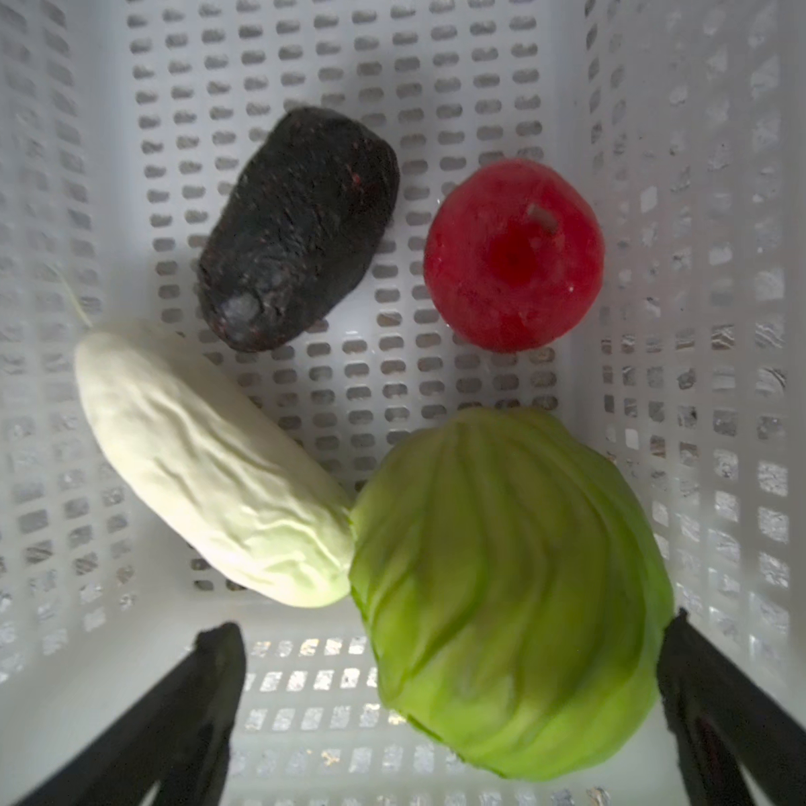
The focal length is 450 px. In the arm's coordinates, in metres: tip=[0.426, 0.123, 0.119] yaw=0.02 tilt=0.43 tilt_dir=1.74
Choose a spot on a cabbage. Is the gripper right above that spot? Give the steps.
Cabbage: at (514, 597)
Where the gripper would land: (449, 640)
Gap right in the image ~ 0.014 m
Gap up in the image ~ 0.009 m
Image right, in the arm's axes = (cos(yaw), sin(yaw)) = (cos(0.02), sin(0.02)) = (1.000, 0.020)
Image up, in the arm's axes = (-sin(yaw), cos(yaw)) = (-0.020, 1.000)
Move = gap right * image right + gap up * image up = 0.014 * (1.000, 0.020) + 0.009 * (-0.020, 1.000) = (0.014, 0.009) m
Target = tip + move = (0.426, 0.123) + (0.014, 0.009) = (0.440, 0.132) m
Length of the move = sqrt(0.014**2 + 0.009**2) = 0.017 m
Lined up (within 0.02 m)? 0.017 < 0.02, so yes
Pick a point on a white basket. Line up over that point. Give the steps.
White basket: at (48, 132)
Where the gripper would land: (449, 640)
Gap right in the image ~ -0.155 m
Gap up in the image ~ 0.139 m
Image right, in the arm's axes = (cos(yaw), sin(yaw)) = (cos(0.02), sin(0.02)) = (1.000, 0.020)
Image up, in the arm's axes = (-sin(yaw), cos(yaw)) = (-0.020, 1.000)
Move = gap right * image right + gap up * image up = -0.155 * (1.000, 0.020) + 0.139 * (-0.020, 1.000) = (-0.158, 0.136) m
Target = tip + move = (0.426, 0.123) + (-0.158, 0.136) = (0.268, 0.259) m
Length of the move = sqrt((-0.158)**2 + 0.136**2) = 0.208 m
Lined up before the move (within 0.02 m)? 0.208 >= 0.02, so no
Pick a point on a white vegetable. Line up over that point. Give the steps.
White vegetable: at (209, 463)
Where the gripper would land: (449, 640)
Gap right in the image ~ -0.085 m
Gap up in the image ~ 0.026 m
Image right, in the arm's axes = (cos(yaw), sin(yaw)) = (cos(0.02), sin(0.02)) = (1.000, 0.020)
Image up, in the arm's axes = (-sin(yaw), cos(yaw)) = (-0.020, 1.000)
Move = gap right * image right + gap up * image up = -0.085 * (1.000, 0.020) + 0.026 * (-0.020, 1.000) = (-0.086, 0.024) m
Target = tip + move = (0.426, 0.123) + (-0.086, 0.024) = (0.340, 0.147) m
Length of the move = sqrt((-0.086)**2 + 0.024**2) = 0.089 m
Lined up before the move (within 0.02 m)? 0.089 >= 0.02, so no
